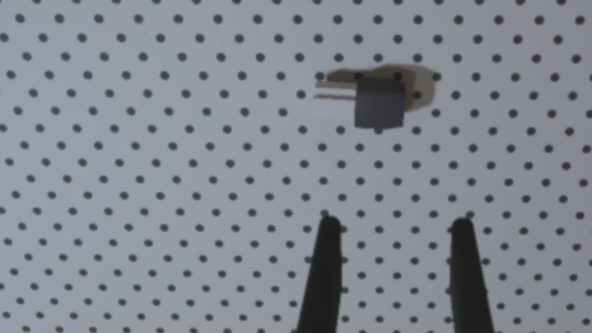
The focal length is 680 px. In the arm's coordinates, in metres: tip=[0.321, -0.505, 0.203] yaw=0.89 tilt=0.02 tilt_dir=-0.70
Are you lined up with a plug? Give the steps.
Plug: at (362, 102)
Going straight down, the gripper lands at: (397, 54)
Error right in the picture ~ -0.013 m
Error up in the picture ~ -0.013 m
Picture right, in the arm's axes = (cos(yaw), sin(yaw)) = (cos(0.89), sin(0.89)) = (0.629, 0.777)
Picture up, in the arm's axes = (-sin(yaw), cos(yaw)) = (-0.777, 0.629)
Move = error right * picture right + error up * picture up = -0.013 * (0.629, 0.777) + (-0.013) * (-0.777, 0.629) = (0.002, -0.018) m
Goal = tip + move = (0.321, -0.505) + (0.002, -0.018) = (0.323, -0.523) m
Length of the move = sqrt(0.002**2 + (-0.018)**2) = 0.018 m
Lined up (within 0.02 m)? 0.018 < 0.02, so yes
